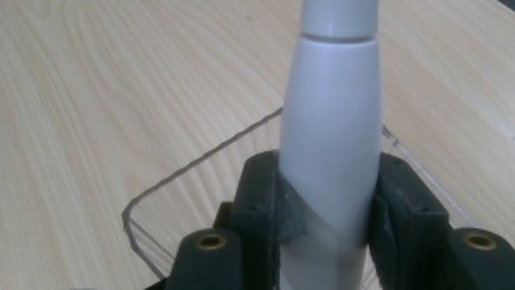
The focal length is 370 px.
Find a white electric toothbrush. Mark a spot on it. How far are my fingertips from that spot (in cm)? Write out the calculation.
Where the fingertips would meet: at (317, 177), depth ≈ 11.2 cm
White electric toothbrush: at (332, 107), depth ≈ 7.9 cm
Ahead = object depth - fingertip depth = 7.9 - 11.2 = -3.3 cm
Right of the fingertips ≈ 0.1 cm
Down from the fingertips ≈ -1.7 cm
Straight-line distance = √(ahead² + right² + down²) = √((-3.3)² + 0.1² + (-1.7)²) = 3.7 cm
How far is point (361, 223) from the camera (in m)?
0.09
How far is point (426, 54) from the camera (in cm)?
30.8
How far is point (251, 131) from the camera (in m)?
0.27
